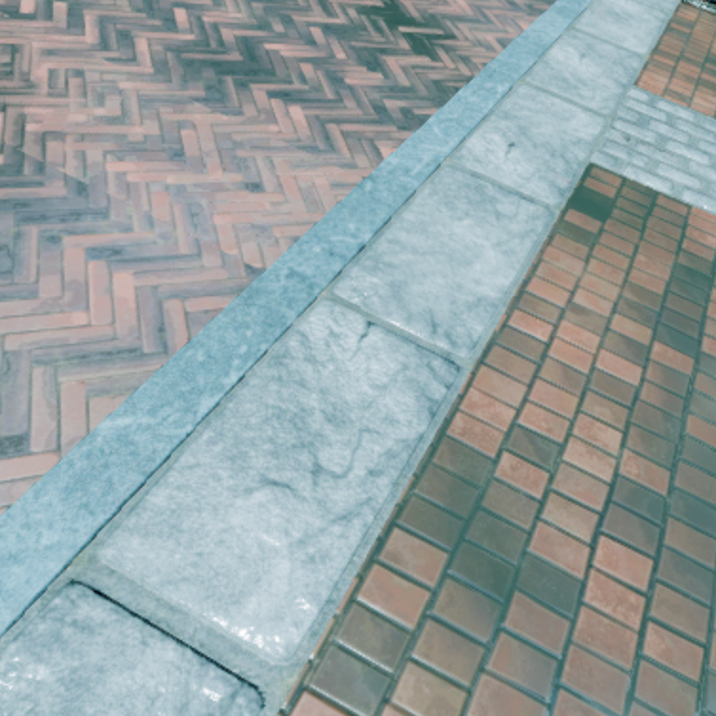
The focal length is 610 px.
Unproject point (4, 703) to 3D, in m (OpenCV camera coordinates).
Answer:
(-0.78, 0.78, 1.41)

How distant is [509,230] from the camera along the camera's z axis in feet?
9.35

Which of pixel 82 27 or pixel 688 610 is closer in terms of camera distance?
pixel 688 610

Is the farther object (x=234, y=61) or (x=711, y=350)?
(x=234, y=61)

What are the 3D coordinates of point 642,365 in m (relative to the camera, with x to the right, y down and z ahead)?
(1.18, 0.03, 2.42)

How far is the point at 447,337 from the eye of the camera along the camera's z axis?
2338 mm

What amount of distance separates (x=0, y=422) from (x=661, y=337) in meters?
2.53

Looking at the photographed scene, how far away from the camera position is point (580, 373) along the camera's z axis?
234cm

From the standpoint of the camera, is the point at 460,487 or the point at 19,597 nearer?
the point at 19,597

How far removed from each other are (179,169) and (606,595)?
8.53 ft

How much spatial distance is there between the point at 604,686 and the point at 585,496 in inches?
23.2

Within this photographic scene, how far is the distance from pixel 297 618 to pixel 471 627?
1.59 feet

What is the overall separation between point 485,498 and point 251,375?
0.88 meters

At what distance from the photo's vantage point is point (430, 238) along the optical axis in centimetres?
273

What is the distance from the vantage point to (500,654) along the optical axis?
161cm

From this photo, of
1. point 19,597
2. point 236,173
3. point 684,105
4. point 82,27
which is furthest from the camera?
point 684,105

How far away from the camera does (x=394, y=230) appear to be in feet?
8.93

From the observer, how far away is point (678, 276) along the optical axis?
2.86m

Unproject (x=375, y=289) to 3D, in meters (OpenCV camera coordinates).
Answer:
(0.08, -0.27, 2.46)

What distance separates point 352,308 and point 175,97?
188 cm

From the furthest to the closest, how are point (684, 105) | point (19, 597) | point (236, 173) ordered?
point (684, 105) > point (236, 173) > point (19, 597)

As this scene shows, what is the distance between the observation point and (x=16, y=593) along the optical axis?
155cm

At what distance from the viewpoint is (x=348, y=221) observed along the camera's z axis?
8.86ft
